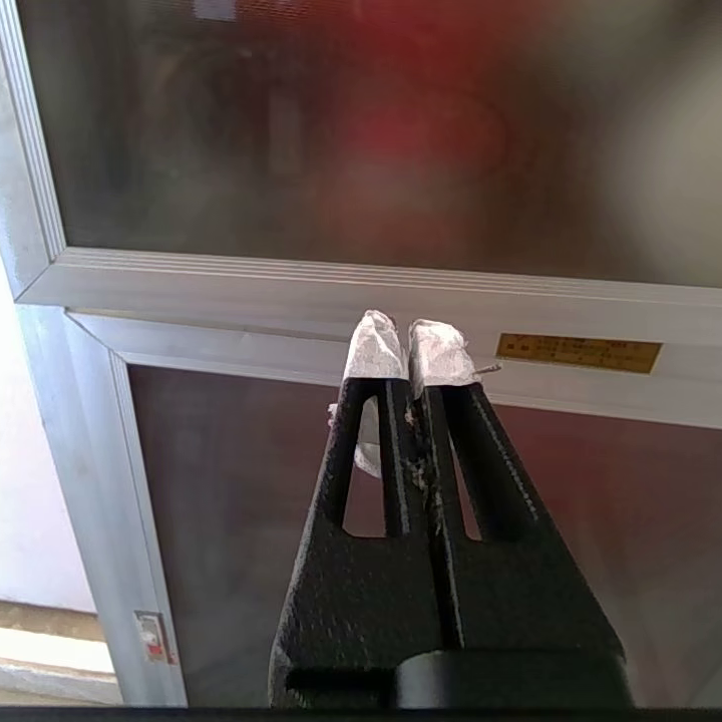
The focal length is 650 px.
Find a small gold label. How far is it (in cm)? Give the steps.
Location: (578, 353)
Opposite edges: (497, 348), (657, 358)
Size in pixels = √((657 - 497)² + (358 - 348)²) = 160 px
Actual size ≈ 9.0 cm
Depth = focal length · actual size / size in pixels = 650 · 9.0 / 160 = 36.6 cm
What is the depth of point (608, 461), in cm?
41.3
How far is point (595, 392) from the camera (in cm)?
37.7
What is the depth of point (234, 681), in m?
0.65
